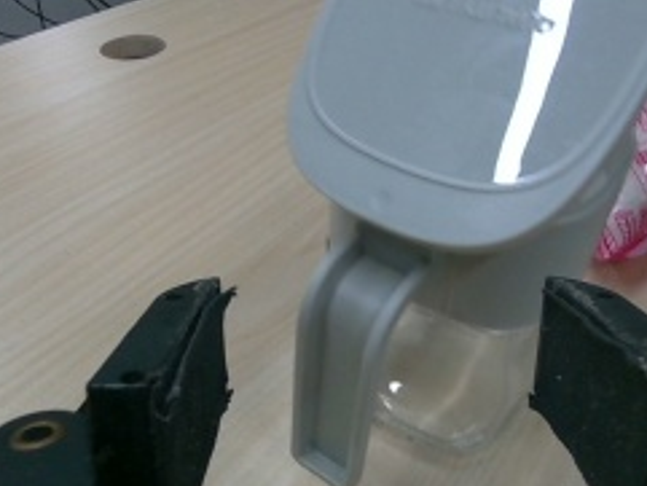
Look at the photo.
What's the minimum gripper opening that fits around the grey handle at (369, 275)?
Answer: 2.2 cm
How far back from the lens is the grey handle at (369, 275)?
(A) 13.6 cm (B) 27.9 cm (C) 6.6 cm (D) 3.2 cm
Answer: (A) 13.6 cm
